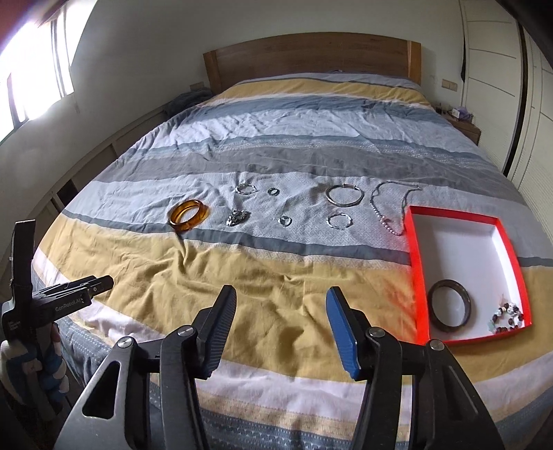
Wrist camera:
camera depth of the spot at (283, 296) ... 25.7 cm
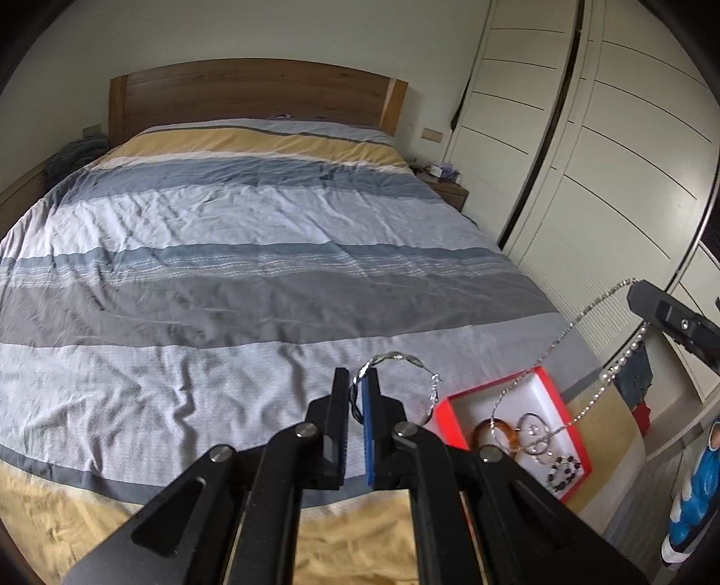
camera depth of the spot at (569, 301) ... 103.8 cm
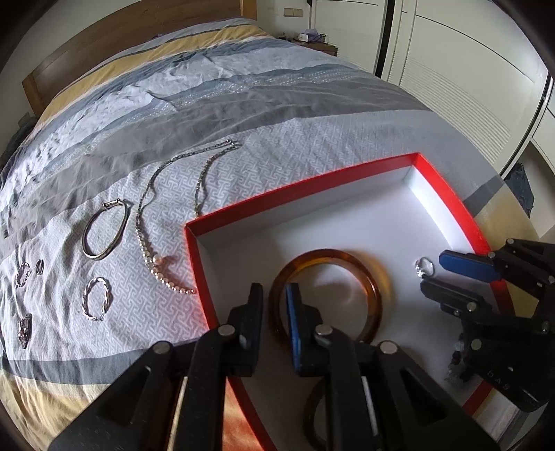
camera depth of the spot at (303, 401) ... 9.8 cm
